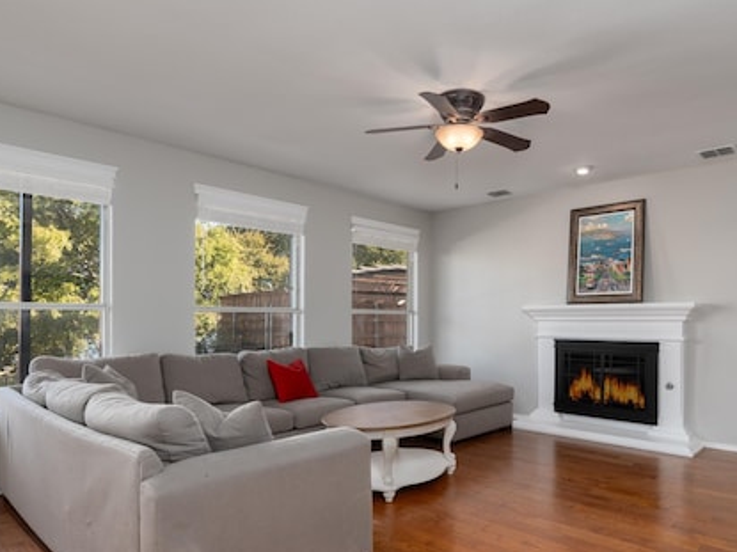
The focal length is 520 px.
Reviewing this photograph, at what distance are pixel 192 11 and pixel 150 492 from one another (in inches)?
82.5

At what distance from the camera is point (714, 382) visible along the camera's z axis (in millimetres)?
4352

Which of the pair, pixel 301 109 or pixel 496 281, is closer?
pixel 301 109

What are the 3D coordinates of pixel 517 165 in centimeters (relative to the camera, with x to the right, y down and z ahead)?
(137, -99, 476)

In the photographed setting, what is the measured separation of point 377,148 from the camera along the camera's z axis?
440 centimetres

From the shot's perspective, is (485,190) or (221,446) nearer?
(221,446)

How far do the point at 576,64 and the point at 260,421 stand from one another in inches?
96.8

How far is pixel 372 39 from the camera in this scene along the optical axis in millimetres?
2730

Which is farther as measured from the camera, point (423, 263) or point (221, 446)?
point (423, 263)

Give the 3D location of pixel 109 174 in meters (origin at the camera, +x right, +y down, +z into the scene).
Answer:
(-1.93, -0.74, 4.22)

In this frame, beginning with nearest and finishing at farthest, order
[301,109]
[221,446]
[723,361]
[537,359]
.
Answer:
[221,446] < [301,109] < [723,361] < [537,359]

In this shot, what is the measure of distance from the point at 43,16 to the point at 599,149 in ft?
12.3

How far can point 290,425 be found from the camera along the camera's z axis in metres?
3.92

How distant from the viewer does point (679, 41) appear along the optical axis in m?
2.59

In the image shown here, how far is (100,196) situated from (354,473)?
3.05 m

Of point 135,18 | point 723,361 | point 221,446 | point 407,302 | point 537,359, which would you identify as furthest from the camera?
point 407,302

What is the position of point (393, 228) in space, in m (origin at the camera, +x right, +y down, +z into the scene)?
(0.32, -0.56, 6.38)

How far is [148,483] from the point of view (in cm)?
177

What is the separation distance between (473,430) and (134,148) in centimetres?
373

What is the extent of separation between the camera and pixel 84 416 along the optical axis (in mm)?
2397

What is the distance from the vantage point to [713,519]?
278 centimetres

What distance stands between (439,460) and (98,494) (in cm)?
243

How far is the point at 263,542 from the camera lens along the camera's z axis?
78.1 inches
